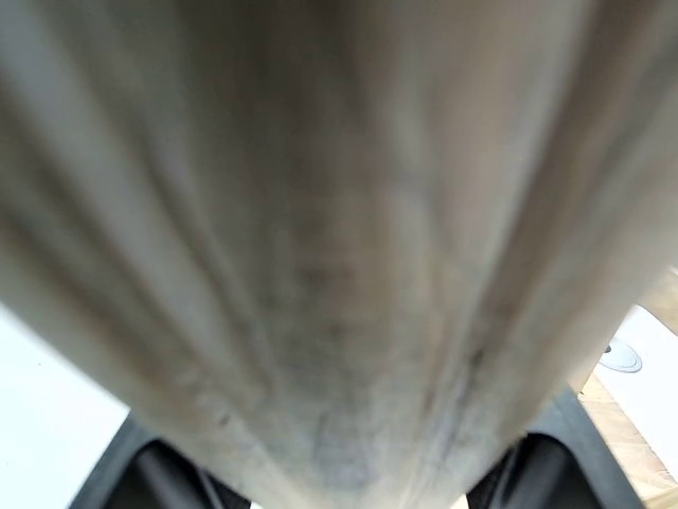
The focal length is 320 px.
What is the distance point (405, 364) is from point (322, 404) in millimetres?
21

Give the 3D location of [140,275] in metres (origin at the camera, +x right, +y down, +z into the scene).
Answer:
(-0.043, 0.001, 0.066)

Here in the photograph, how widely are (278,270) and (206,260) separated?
15 mm

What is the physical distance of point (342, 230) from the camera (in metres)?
0.06

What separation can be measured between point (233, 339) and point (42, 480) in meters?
0.21

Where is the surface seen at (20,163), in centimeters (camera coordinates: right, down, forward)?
(-5.9, -1.9, 5.7)

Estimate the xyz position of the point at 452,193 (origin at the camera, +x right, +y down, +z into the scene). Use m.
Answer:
(0.020, -0.015, 0.062)

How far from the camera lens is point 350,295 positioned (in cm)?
6.5

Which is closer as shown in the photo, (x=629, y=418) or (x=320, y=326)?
(x=320, y=326)

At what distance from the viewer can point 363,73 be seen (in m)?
0.05

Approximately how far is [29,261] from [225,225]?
0.05 m

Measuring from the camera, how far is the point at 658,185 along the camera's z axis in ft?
0.21

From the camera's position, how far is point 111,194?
61 mm

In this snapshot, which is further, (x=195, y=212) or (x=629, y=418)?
(x=629, y=418)

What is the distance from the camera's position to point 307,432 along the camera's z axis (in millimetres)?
69

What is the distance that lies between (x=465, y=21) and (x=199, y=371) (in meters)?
0.08

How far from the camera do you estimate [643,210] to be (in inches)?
2.62

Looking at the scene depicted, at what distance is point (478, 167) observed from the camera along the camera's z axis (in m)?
0.06

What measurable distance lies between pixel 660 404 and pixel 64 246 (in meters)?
0.37

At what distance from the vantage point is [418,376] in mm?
64
